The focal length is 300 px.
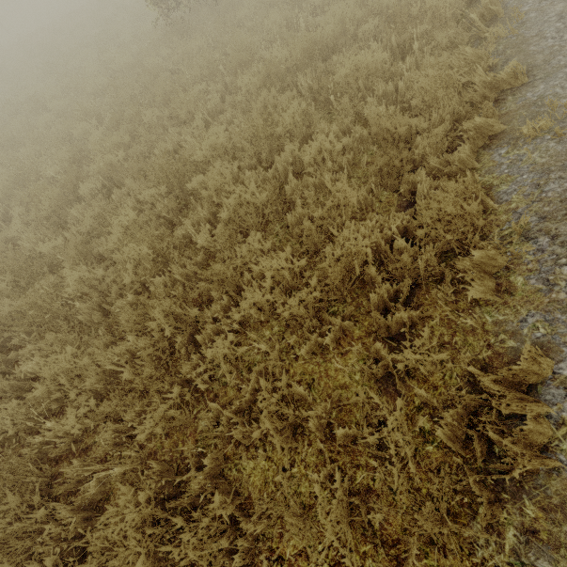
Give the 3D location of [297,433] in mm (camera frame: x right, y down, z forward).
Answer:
(128, 1343, 2700)

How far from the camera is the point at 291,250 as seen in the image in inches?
136

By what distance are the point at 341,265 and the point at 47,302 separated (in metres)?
3.98

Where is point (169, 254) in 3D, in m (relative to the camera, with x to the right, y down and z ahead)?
(-1.56, -0.40, 4.14)

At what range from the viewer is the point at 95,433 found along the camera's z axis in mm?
3382

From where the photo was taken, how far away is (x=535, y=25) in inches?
149

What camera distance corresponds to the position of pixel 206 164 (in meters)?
4.97

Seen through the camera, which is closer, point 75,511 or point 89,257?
point 75,511

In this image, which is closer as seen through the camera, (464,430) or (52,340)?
(464,430)

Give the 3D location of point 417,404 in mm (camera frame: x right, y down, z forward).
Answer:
(1117, 1011, 2510)

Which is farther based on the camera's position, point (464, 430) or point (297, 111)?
point (297, 111)

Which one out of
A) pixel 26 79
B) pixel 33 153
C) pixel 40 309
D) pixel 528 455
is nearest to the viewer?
pixel 528 455

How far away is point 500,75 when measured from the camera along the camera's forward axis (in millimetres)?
3375

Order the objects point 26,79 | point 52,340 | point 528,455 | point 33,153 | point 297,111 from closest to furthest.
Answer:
point 528,455 < point 52,340 < point 297,111 < point 33,153 < point 26,79

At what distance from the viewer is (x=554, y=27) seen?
11.8 ft

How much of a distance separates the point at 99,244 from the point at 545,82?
6161mm

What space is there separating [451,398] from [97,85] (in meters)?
11.2

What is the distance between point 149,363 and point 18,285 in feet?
12.1

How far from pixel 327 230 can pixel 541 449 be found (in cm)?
261

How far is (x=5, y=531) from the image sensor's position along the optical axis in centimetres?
275

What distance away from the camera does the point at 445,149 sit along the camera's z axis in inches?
145

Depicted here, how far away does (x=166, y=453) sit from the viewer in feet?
9.83

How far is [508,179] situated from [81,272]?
5318 mm
